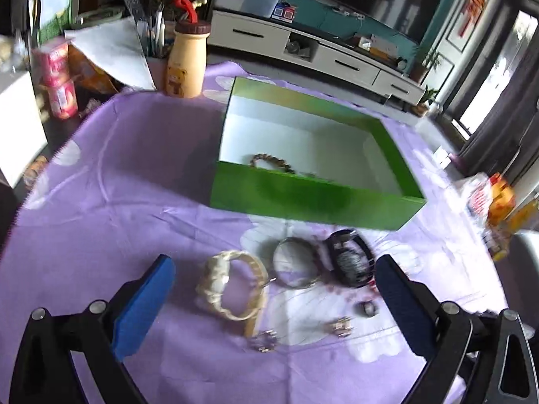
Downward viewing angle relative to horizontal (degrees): 48 deg
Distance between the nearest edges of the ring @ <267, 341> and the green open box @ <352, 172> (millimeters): 129 mm
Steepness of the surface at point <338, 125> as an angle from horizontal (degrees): 88 deg
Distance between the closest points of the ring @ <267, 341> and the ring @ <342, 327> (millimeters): 56 mm
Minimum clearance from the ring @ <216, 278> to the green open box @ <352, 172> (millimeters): 60 mm
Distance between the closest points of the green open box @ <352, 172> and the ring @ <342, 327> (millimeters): 119 mm
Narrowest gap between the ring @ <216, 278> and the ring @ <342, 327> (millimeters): 73 mm
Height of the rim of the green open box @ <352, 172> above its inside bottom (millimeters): 69 mm
